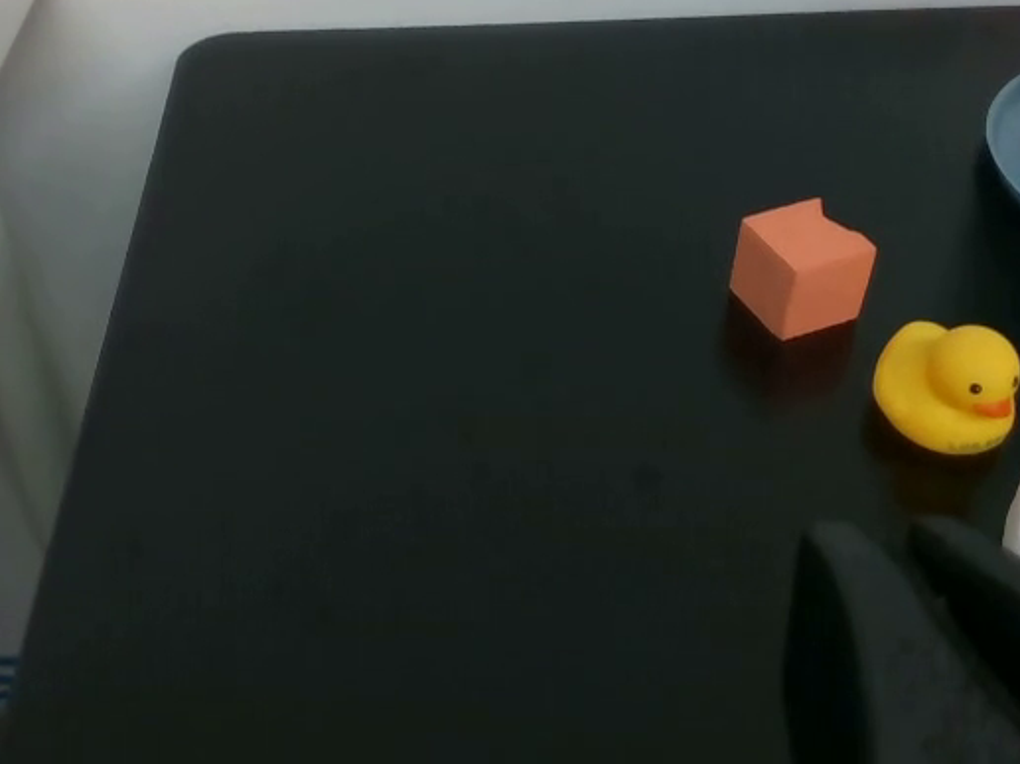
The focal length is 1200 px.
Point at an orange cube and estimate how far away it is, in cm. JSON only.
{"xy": [801, 267], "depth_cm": 47.2}
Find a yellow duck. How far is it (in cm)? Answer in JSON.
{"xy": [949, 385], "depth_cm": 43.3}
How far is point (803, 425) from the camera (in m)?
0.45
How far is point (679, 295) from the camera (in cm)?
51.3
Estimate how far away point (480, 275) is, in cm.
52.6
